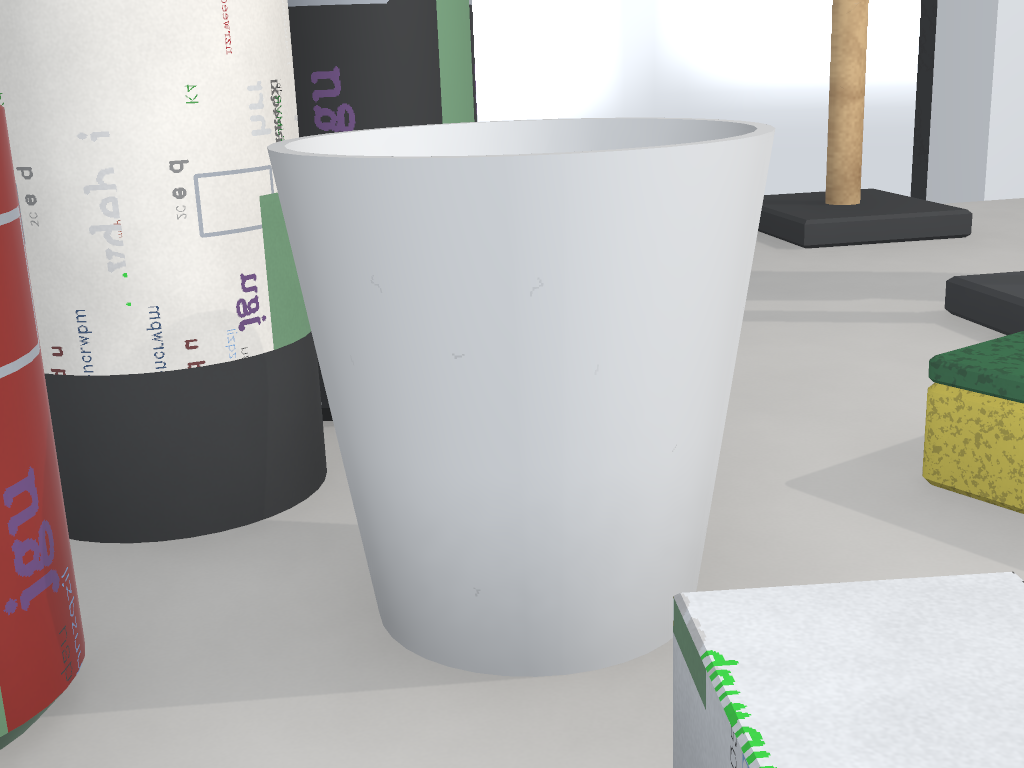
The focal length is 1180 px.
Input: Report the depth value at the cup at (528, 368). I need it in centimetres. Roughly is fine. Just the number.
Output: 18
Input: Report the depth value at the surface at (650, 763). I need it in centimetres. Roughly is fine. Just the number.
Output: 18
Input: Report the depth value at the surface at (937, 404). I need it in centimetres. Roughly is fine. Just the number.
Output: 28
